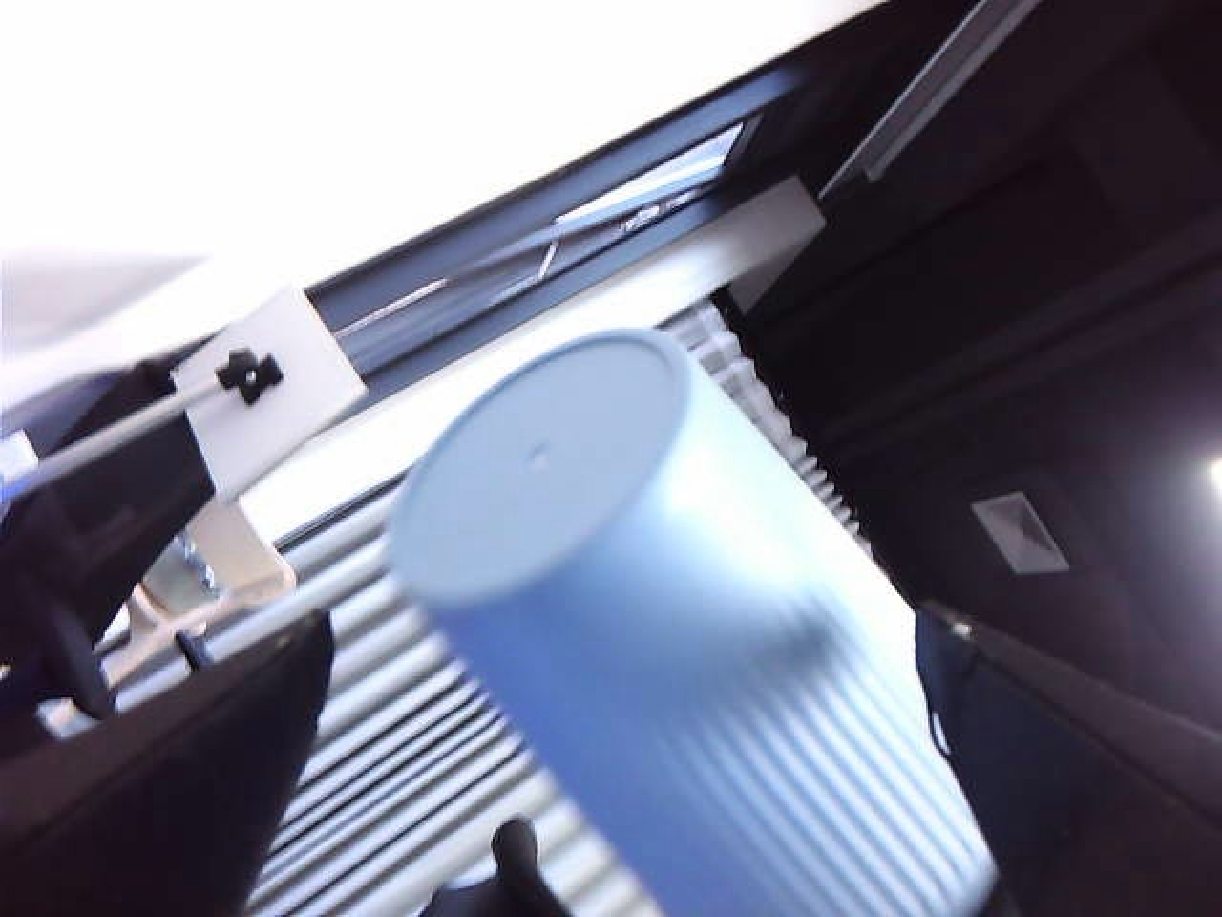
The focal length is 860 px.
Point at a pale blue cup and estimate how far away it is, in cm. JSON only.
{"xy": [650, 631], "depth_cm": 13.3}
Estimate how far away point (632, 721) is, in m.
0.136
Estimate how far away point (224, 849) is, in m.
0.097
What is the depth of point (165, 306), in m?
1.252
